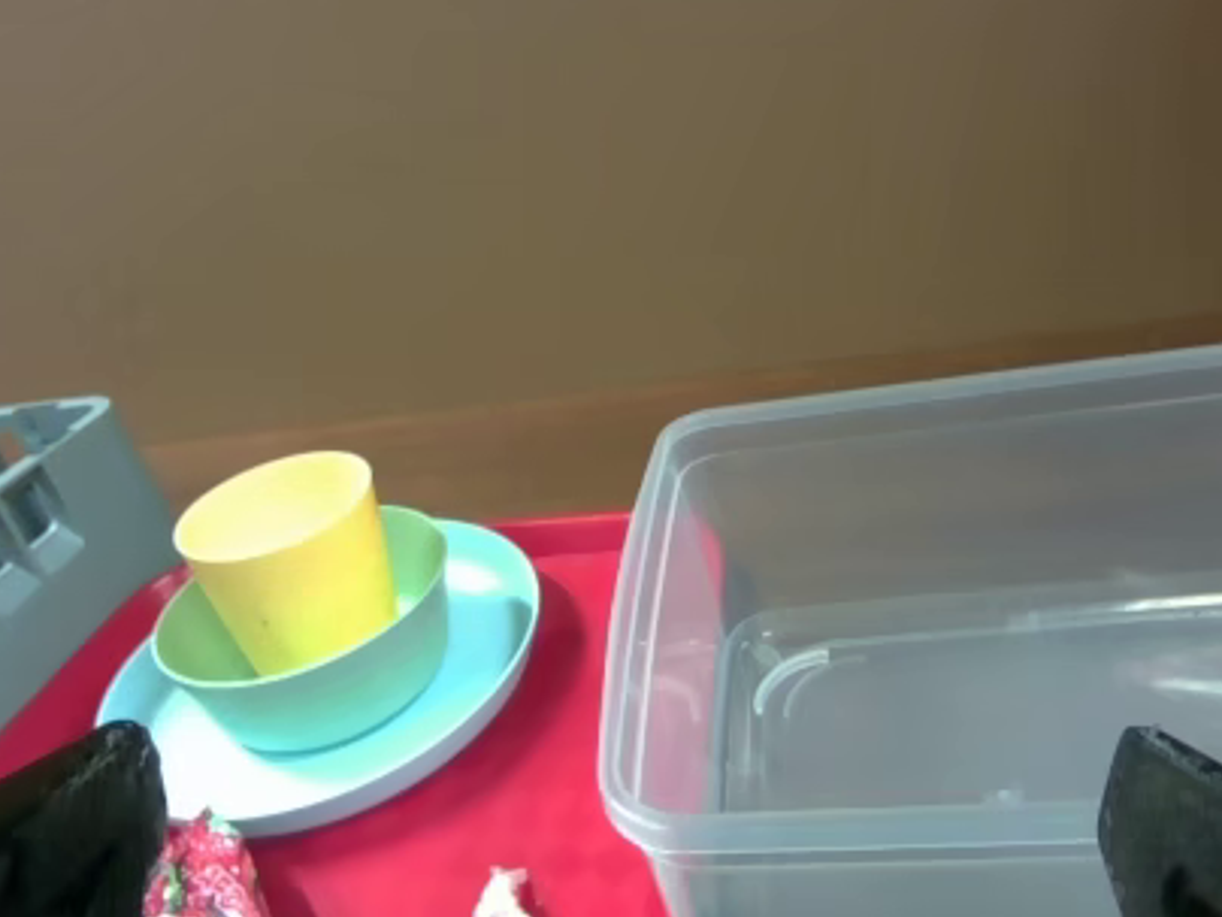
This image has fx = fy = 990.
### will need to grip the yellow cup, how wide is it
Measure in mm.
64

### Estimate the camera's range to the yellow cup. Measure in mm.
349

